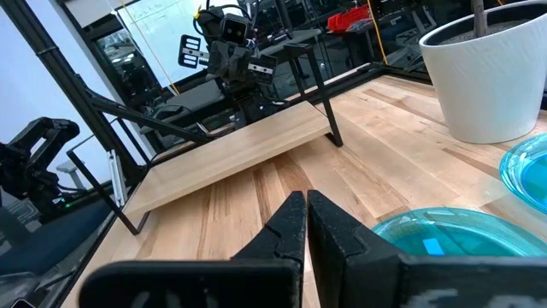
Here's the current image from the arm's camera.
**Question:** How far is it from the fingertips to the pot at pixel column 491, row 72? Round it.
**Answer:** 31 centimeters

